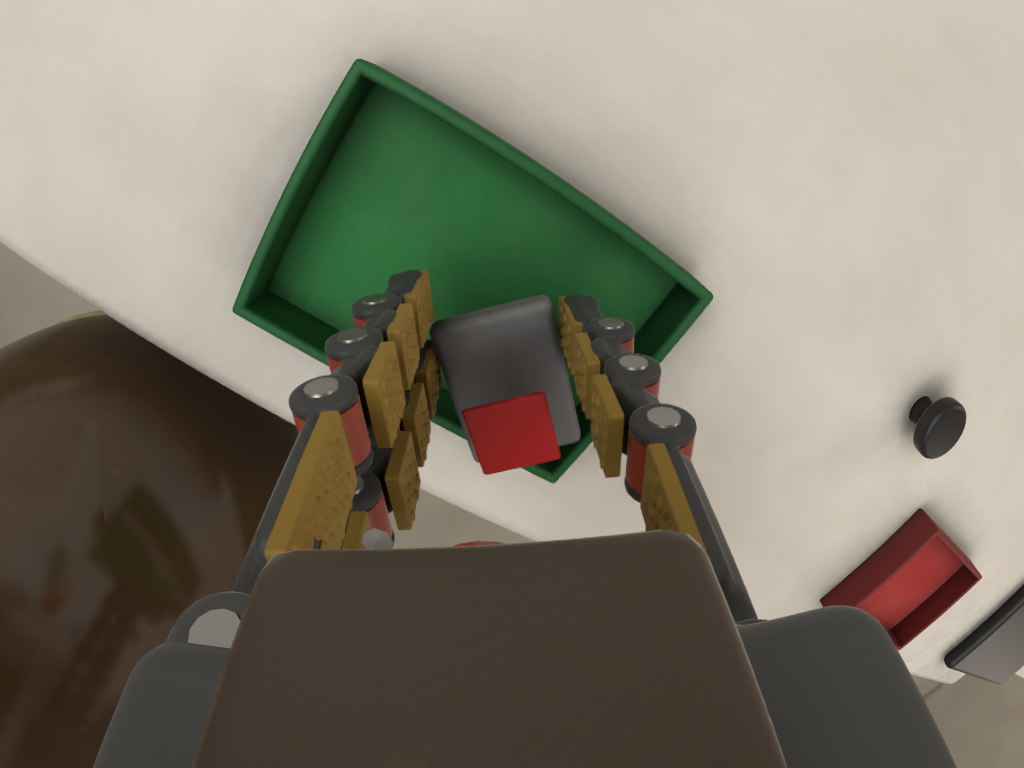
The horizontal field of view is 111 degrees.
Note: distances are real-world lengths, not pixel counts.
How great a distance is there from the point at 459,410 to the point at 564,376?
4.0 cm

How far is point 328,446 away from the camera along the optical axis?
9.0 centimetres

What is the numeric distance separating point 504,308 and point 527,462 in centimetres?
5.2

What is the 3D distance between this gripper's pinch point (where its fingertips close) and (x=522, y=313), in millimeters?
16

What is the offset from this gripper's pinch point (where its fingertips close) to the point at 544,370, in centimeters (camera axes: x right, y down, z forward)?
(1.6, 0.7, 1.7)

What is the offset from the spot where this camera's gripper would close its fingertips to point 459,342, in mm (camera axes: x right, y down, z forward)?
(-13, -3, 10)

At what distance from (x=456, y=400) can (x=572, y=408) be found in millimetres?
43

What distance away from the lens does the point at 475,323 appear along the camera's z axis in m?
0.176

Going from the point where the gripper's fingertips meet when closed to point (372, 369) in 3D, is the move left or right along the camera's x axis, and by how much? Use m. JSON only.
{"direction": "left", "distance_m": 0.026}

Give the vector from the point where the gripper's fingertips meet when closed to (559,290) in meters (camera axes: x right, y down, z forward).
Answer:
(0.024, -0.028, 0.050)

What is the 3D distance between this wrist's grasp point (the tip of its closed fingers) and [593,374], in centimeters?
4.1

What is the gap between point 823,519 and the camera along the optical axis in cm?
30.3

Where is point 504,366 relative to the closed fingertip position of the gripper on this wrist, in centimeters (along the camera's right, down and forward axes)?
(0.2, 0.5, 1.5)

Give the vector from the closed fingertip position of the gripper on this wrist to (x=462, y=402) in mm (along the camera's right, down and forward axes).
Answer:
(-13, 18, 22)

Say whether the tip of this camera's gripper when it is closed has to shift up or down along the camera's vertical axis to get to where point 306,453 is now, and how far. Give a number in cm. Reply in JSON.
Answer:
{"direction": "down", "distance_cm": 2.3}

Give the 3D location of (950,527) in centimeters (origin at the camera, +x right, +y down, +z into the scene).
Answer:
(37.0, 12.1, 32.7)

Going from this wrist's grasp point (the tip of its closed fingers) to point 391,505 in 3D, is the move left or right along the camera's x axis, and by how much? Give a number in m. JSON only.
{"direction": "left", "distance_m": 0.027}

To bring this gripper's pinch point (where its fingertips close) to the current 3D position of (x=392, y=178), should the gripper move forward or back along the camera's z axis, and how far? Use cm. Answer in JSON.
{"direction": "forward", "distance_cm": 2.4}

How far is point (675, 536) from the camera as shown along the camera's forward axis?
3.3 cm

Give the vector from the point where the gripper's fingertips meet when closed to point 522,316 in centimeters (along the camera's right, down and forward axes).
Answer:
(0.8, -1.1, 0.6)
